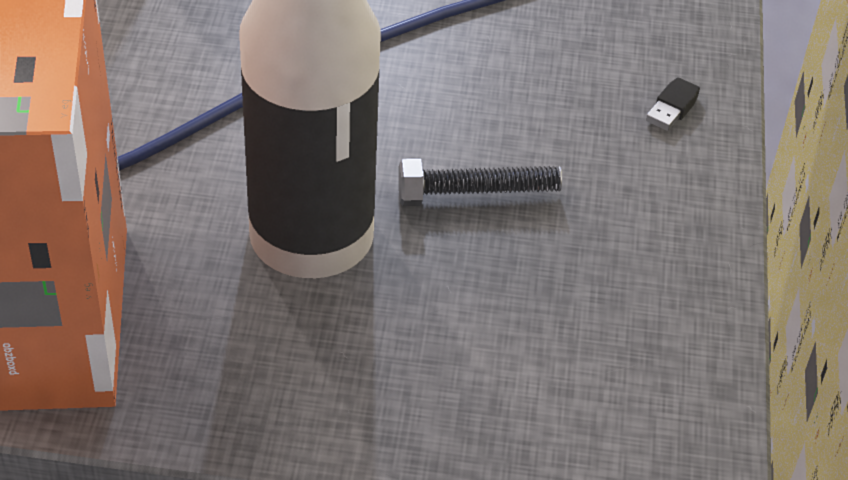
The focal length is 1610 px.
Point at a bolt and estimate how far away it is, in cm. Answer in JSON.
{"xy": [472, 180], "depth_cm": 71.1}
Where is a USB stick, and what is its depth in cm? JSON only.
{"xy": [673, 103], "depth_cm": 76.0}
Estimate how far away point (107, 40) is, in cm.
78.3
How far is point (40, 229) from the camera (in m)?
0.557
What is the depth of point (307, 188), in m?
0.645
